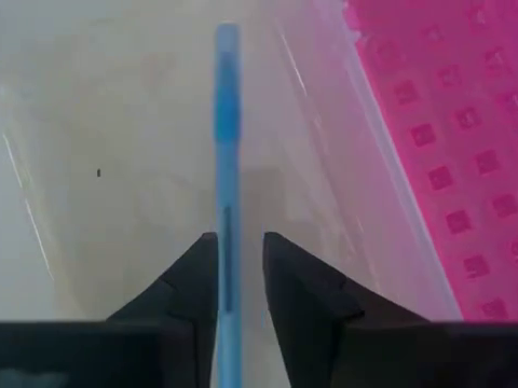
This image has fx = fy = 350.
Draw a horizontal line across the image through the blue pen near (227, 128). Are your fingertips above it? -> No.
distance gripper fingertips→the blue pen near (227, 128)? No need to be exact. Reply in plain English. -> About 2in straight-line.
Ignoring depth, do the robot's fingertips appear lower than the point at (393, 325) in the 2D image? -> No.
